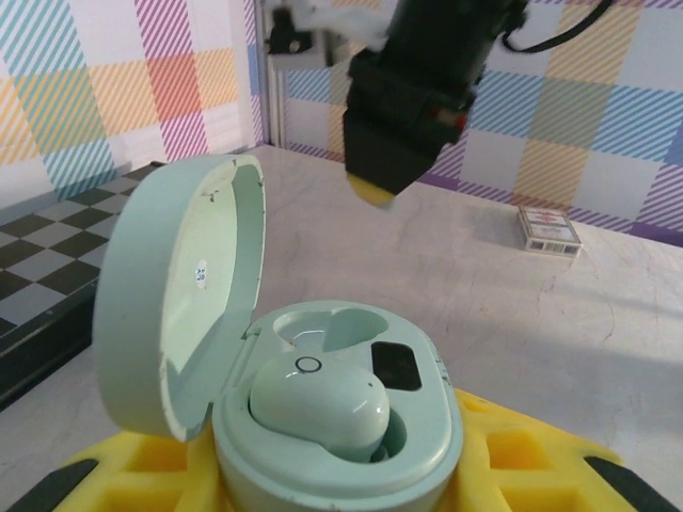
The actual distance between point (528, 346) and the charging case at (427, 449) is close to 347mm.
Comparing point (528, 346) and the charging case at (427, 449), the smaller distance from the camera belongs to the charging case at (427, 449).
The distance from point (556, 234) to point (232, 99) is 572mm.
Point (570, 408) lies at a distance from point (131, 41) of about 649mm.
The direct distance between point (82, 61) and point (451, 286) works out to 514mm.
